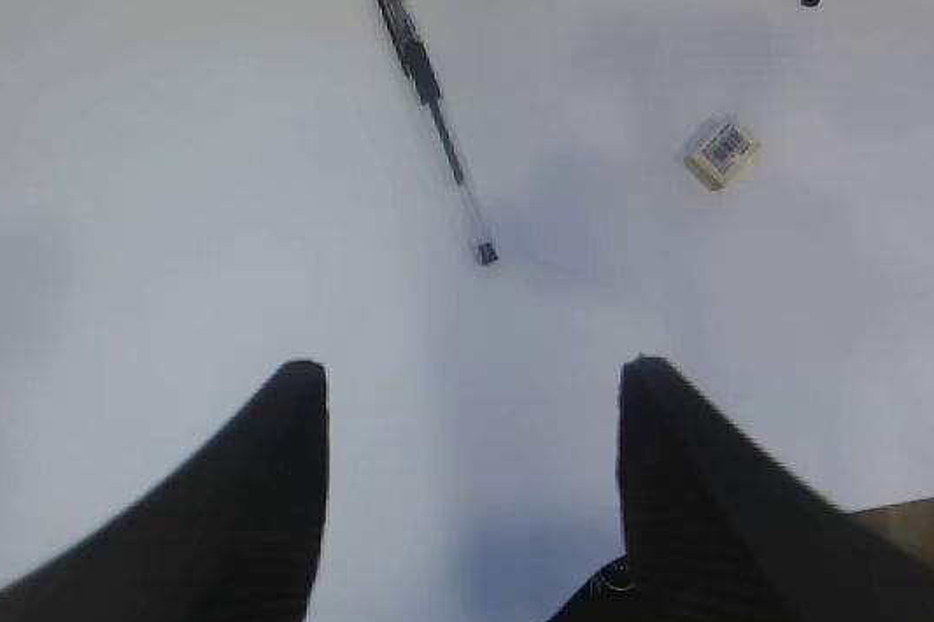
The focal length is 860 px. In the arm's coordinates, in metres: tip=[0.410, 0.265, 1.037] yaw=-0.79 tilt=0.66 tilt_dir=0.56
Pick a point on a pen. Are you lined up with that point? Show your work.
Pen: at (433, 109)
Spot straight below the gripper: (362, 427)
Gap right in the picture ~ 0.028 m
Gap up in the picture ~ 0.149 m
Picture right, in the arm's axes = (cos(yaw), sin(yaw)) = (cos(-0.79), sin(-0.79)) = (0.704, -0.710)
Picture up, in the arm's axes = (-sin(yaw), cos(yaw)) = (0.710, 0.704)
Move = gap right * picture right + gap up * picture up = 0.028 * (0.704, -0.710) + 0.149 * (0.710, 0.704) = (0.126, 0.085) m
New position = tip + move = (0.410, 0.265) + (0.126, 0.085) = (0.536, 0.350) m
Length of the move = sqrt(0.126**2 + 0.085**2) = 0.152 m
Lined up (within 0.02 m)? 0.152 >= 0.02, so no
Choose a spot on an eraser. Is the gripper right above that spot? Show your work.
Eraser: at (722, 151)
Spot straight below the gripper: (362, 427)
Gap right in the picture ~ 0.171 m
Gap up in the picture ~ 0.134 m
Picture right, in the arm's axes = (cos(yaw), sin(yaw)) = (cos(-0.79), sin(-0.79)) = (0.704, -0.710)
Picture up, in the arm's axes = (-sin(yaw), cos(yaw)) = (0.710, 0.704)
Move = gap right * picture right + gap up * picture up = 0.171 * (0.704, -0.710) + 0.134 * (0.710, 0.704) = (0.216, -0.027) m
New position = tip + move = (0.410, 0.265) + (0.216, -0.027) = (0.626, 0.238) m
Length of the move = sqrt(0.216**2 + (-0.027)**2) = 0.218 m
Lined up (within 0.02 m)? 0.218 >= 0.02, so no
